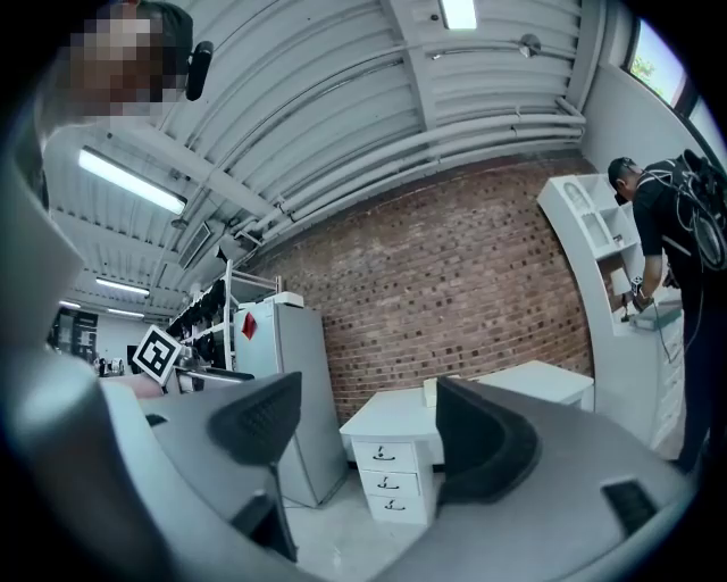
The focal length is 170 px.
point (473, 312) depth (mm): 1129
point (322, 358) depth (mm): 1367
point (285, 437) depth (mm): 63
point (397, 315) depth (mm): 1335
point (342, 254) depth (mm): 1660
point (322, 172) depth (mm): 1656
